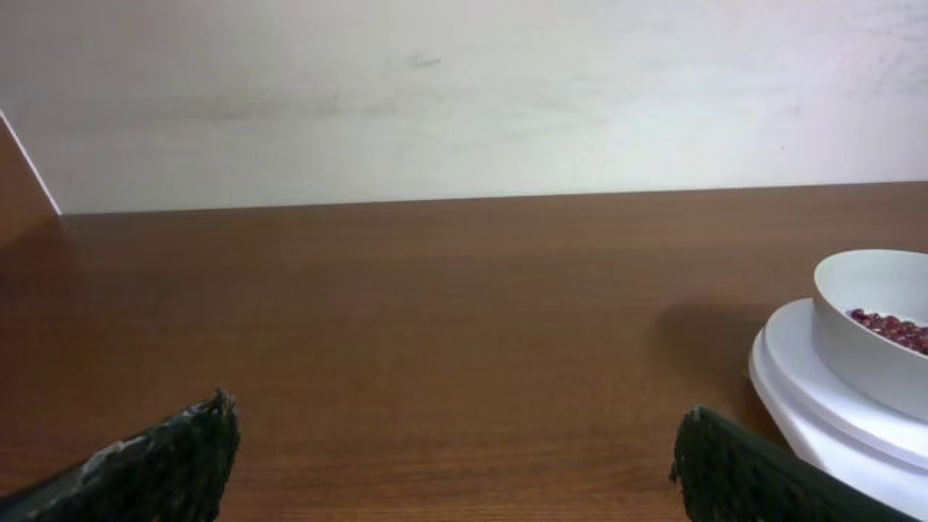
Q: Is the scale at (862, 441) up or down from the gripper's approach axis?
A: down
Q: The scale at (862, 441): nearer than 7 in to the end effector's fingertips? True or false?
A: false
